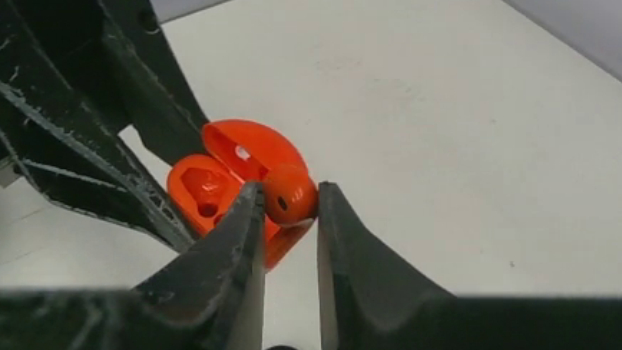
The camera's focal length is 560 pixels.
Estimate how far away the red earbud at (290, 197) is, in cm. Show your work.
Actual size ~ 1.6 cm
Edges: (290, 164), (290, 227)
Size in pixels = 227 - 164 = 63 px
Distance from the camera = focal length * actual size / size in pixels = 560 * 1.6 / 63 = 14.2 cm
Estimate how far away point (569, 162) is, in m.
0.572
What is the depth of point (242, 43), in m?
0.697
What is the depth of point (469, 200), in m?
0.540
